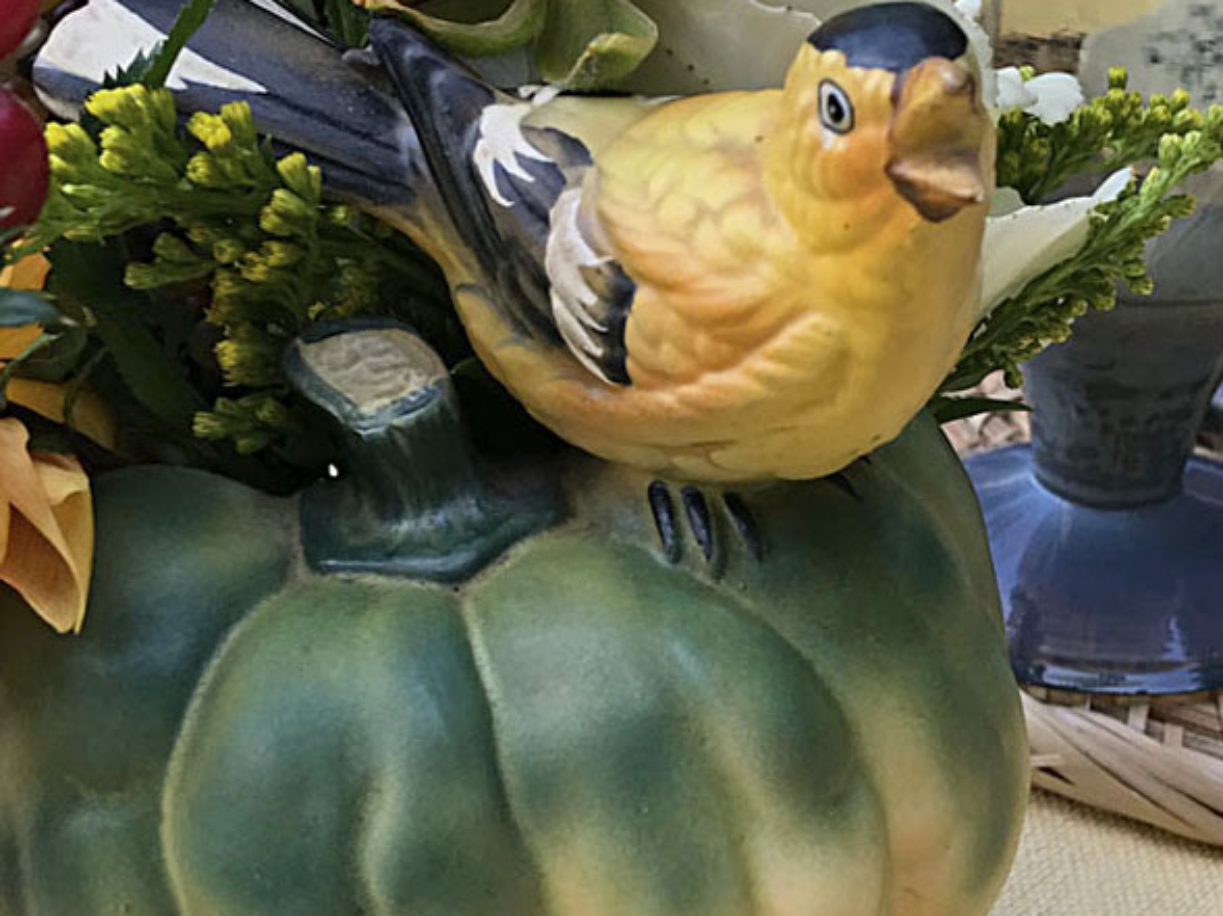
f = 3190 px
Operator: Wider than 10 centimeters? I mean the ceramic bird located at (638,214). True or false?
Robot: False
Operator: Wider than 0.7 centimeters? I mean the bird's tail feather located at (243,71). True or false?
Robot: True
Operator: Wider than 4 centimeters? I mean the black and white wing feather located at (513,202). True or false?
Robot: False
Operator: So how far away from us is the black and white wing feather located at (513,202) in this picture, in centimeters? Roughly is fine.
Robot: Approximately 43 centimeters
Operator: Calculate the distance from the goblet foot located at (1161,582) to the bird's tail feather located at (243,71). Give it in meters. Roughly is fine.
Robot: Approximately 0.33 meters
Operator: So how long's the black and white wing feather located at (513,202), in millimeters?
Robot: Approximately 58 millimeters
